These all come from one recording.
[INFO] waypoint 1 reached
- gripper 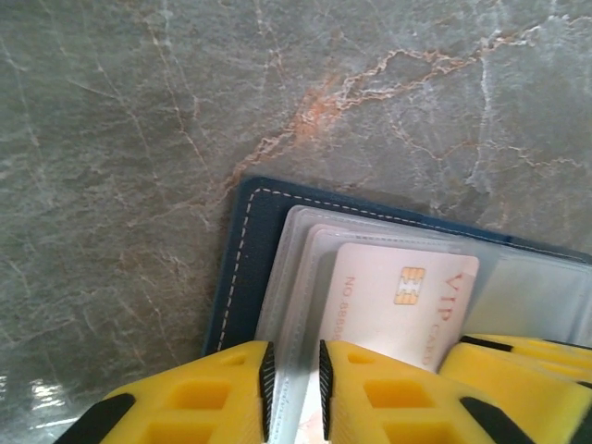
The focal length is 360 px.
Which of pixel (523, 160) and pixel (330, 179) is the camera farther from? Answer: Pixel (523, 160)
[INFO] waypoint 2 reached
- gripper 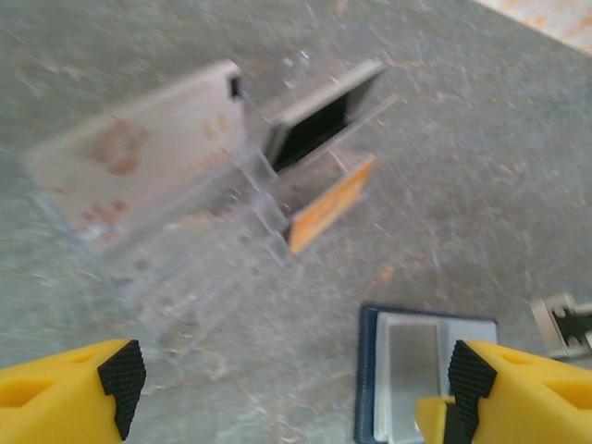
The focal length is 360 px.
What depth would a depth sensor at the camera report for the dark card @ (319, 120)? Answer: 204 millimetres
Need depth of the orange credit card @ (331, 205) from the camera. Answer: 264 millimetres
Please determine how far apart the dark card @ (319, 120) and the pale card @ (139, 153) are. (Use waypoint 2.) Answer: 100 millimetres
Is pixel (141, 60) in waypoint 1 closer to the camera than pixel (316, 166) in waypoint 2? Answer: Yep
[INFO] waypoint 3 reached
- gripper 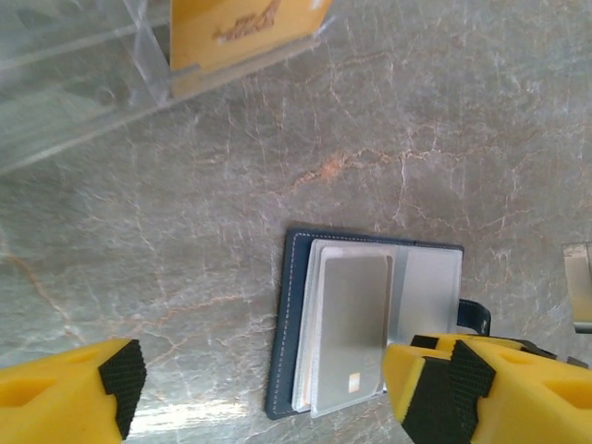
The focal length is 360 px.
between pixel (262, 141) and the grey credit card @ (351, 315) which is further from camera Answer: The grey credit card @ (351, 315)
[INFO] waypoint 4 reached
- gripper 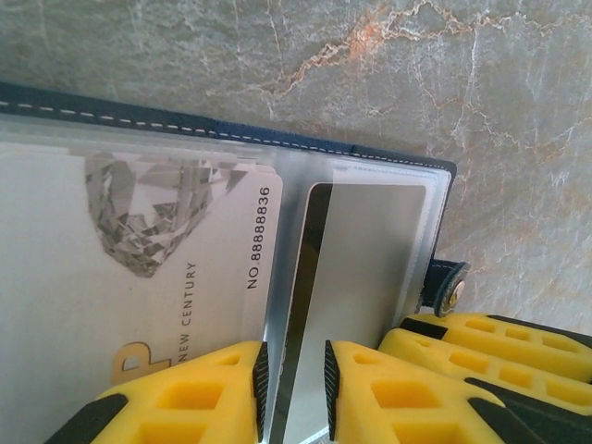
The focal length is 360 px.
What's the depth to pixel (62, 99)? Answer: 63 millimetres
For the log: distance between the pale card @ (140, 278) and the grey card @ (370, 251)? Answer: 72 millimetres
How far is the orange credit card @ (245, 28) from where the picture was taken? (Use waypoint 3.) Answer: 147 millimetres
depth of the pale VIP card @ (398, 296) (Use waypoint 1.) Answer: 106 millimetres
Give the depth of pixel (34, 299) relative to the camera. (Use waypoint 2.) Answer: 203 millimetres
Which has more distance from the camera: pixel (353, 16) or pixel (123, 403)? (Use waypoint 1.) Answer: Pixel (353, 16)
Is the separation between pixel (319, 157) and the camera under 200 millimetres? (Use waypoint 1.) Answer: Yep
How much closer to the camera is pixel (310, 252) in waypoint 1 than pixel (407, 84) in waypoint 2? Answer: 276 millimetres
